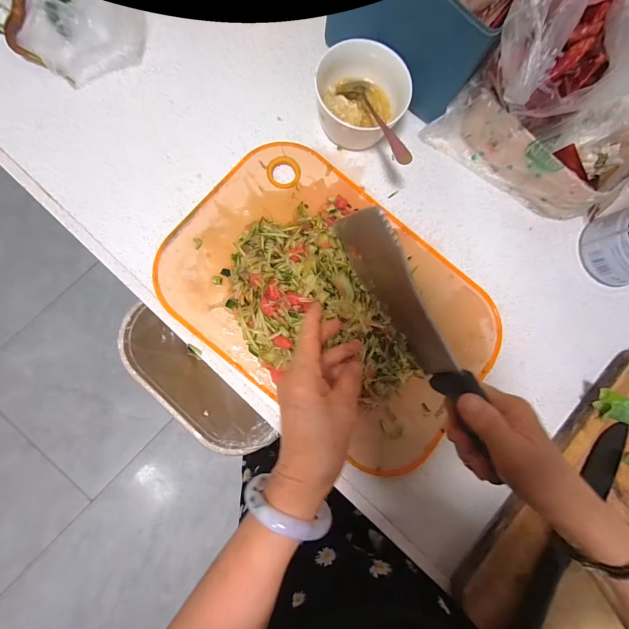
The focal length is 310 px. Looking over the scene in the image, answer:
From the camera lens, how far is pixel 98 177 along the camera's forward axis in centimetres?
38.4

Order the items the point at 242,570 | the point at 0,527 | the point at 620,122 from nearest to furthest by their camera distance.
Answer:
the point at 242,570, the point at 620,122, the point at 0,527

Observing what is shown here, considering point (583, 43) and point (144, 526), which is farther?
point (144, 526)

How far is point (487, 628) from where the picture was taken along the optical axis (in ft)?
1.092

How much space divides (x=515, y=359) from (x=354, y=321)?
23.4 cm

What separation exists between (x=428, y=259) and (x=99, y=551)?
135.8 centimetres

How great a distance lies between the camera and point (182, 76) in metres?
0.409

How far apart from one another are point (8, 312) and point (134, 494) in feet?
2.476

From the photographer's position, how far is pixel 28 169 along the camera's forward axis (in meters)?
0.377

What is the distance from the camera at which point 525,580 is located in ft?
1.131

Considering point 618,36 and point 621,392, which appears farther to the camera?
point 621,392

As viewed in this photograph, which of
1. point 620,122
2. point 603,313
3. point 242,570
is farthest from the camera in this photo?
point 603,313

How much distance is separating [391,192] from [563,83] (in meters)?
0.204

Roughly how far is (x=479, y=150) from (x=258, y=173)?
294 mm

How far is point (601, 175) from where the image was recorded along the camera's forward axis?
371 millimetres

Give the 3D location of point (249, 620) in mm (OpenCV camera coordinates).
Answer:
(-46, 217, 220)

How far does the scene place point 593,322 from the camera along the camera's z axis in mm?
426

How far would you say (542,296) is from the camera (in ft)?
1.371

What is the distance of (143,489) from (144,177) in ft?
3.582

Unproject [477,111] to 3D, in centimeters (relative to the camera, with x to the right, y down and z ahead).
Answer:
(19.7, -24.4, 37.4)

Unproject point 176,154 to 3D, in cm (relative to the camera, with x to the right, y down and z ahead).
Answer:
(-17.6, -20.4, 39.5)

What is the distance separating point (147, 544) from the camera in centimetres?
102.8

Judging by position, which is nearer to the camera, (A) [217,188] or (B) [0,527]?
(A) [217,188]
